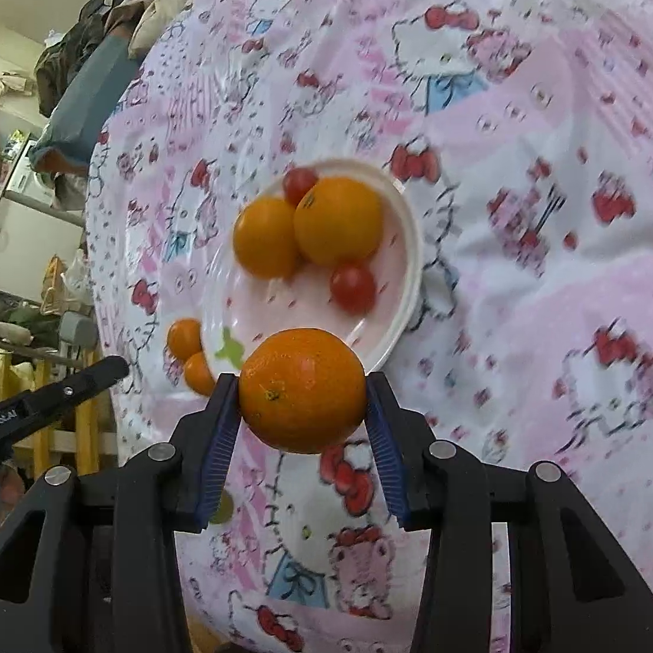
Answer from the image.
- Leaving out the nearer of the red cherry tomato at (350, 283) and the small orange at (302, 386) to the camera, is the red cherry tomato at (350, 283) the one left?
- yes
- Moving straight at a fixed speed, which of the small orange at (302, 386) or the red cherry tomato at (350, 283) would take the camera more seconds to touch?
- the red cherry tomato
